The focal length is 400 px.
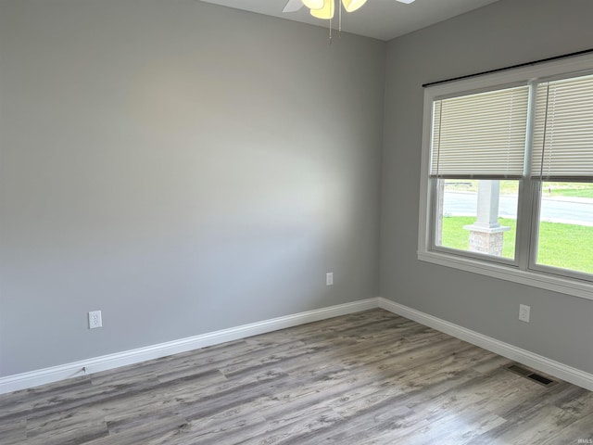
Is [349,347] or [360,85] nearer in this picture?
[349,347]

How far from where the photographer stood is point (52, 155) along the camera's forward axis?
258cm

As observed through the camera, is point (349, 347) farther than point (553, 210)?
Yes

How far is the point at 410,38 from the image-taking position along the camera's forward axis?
12.1 feet

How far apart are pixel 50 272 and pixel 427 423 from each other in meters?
2.54

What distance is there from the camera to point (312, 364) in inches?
116

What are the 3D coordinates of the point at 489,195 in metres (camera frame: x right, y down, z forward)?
(1.53, -0.22, 3.15)

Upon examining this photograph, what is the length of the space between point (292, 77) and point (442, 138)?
1.41 meters

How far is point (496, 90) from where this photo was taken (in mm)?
3039

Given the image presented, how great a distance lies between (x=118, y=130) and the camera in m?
2.77

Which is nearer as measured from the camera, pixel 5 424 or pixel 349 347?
pixel 5 424

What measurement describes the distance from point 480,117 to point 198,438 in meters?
2.99

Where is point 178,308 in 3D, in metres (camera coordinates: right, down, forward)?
(-0.93, 0.67, 3.13)

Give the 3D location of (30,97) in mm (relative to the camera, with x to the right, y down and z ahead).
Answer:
(-1663, -778, 2490)

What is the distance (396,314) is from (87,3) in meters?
3.61

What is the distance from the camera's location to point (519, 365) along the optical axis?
2.93 m

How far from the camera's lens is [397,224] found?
397cm

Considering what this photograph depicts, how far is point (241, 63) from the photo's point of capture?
3.19 metres

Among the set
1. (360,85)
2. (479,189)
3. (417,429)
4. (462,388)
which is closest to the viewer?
(417,429)

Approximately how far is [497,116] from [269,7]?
195 centimetres

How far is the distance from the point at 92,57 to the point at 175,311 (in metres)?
1.89

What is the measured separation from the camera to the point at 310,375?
2.80m

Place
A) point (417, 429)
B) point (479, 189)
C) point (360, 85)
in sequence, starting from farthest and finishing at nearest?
point (360, 85)
point (479, 189)
point (417, 429)
